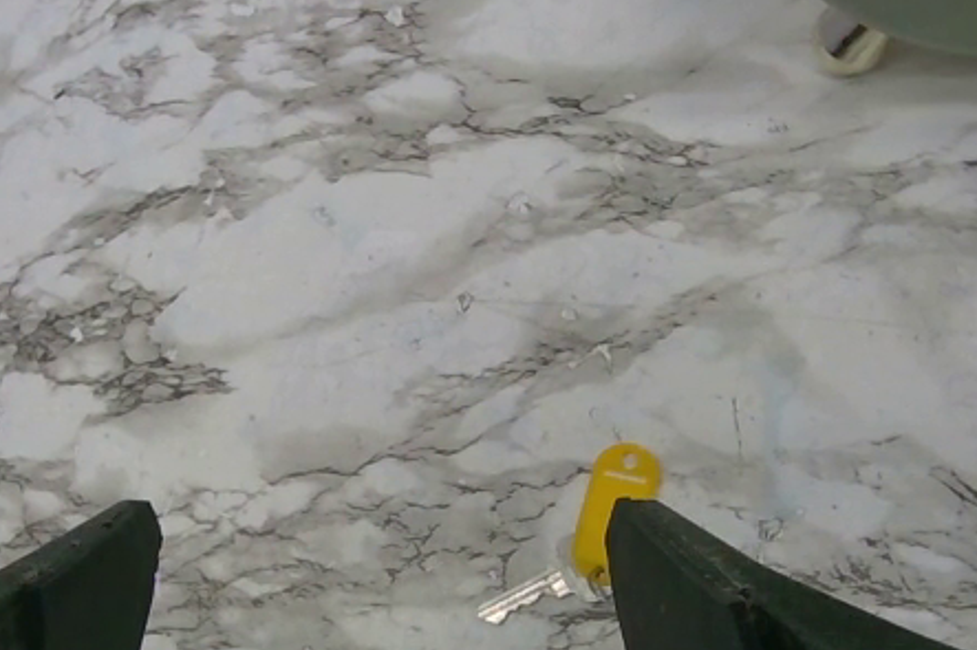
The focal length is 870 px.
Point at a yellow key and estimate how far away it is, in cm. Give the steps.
Location: (625, 470)
Endpoints: (576, 572), (642, 447)
Apparent span = √((642 − 576)² + (572 − 447)²) = 141 px
Real span ≈ 4.8 cm
Depth = focal length × real span / apparent span = 870 × 4.8 / 141 = 29.6 cm
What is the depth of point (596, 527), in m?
0.289
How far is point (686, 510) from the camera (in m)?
0.284
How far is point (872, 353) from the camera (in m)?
0.280
